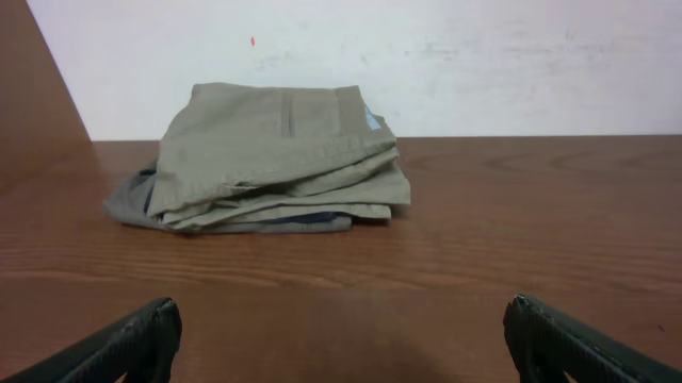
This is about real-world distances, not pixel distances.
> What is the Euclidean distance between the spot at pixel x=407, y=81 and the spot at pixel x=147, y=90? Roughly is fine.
45 centimeters
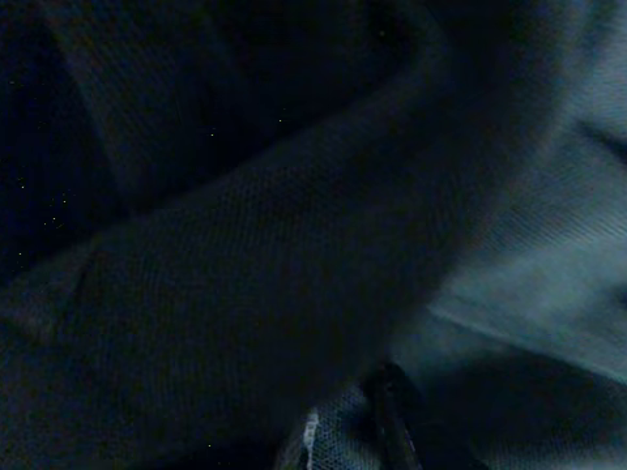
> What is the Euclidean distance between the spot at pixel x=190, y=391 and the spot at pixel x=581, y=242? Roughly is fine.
9 centimeters
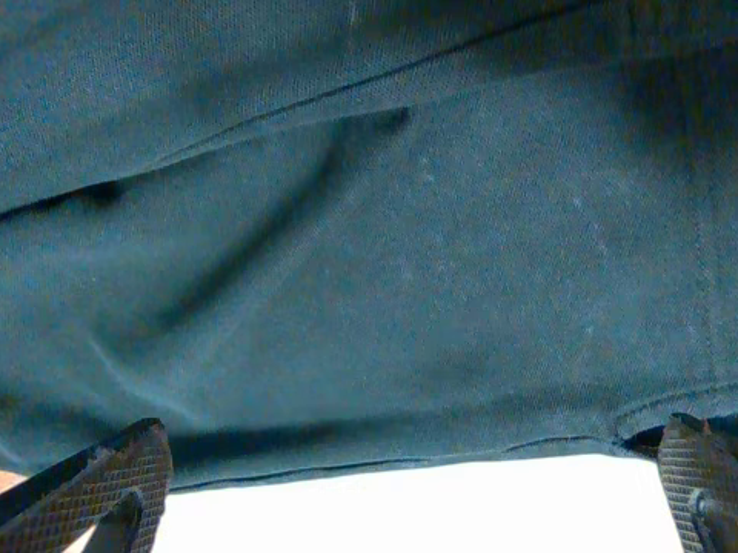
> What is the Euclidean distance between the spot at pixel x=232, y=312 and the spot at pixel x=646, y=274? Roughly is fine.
13 centimeters
